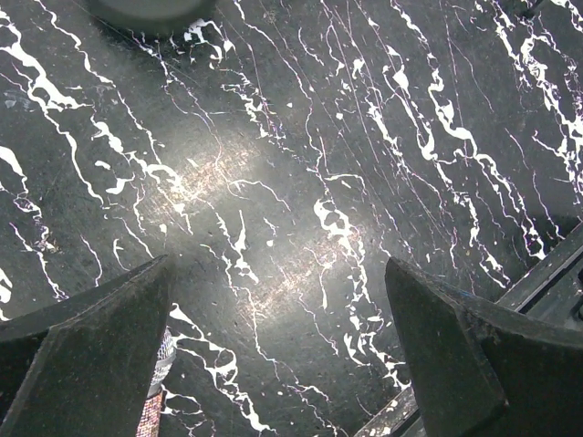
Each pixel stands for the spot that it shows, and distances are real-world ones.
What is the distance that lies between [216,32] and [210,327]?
25.4 centimetres

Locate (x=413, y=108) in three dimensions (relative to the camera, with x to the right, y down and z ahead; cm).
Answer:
(12.3, -11.2, 36.3)

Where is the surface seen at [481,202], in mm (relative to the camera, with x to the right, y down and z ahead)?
(202, -18, 383)

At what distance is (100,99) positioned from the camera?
0.281 m

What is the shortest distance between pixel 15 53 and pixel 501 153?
18.12 inches

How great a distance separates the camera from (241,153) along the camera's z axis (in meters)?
0.312

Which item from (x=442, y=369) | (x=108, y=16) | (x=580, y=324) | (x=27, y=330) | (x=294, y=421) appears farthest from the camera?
(x=580, y=324)

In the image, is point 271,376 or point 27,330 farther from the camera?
point 271,376

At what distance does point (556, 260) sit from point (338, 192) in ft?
0.924

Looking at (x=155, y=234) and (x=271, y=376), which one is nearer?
(x=155, y=234)

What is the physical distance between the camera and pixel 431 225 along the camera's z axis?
0.364 m

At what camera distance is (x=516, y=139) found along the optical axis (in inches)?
15.75

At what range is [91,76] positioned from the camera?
280mm

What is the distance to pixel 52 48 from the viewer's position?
272 mm

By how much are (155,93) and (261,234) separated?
14.7cm

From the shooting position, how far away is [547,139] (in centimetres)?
41.3

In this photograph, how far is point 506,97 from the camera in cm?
39.8

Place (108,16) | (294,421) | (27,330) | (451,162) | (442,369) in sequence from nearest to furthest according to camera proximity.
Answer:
(27,330), (442,369), (108,16), (294,421), (451,162)

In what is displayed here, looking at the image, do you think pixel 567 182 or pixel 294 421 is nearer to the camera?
pixel 294 421

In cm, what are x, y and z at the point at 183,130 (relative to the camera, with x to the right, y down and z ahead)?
(-9.0, -7.3, 29.8)

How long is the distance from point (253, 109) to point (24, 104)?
0.581ft

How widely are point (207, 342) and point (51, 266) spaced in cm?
13.5

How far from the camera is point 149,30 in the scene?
0.293 metres
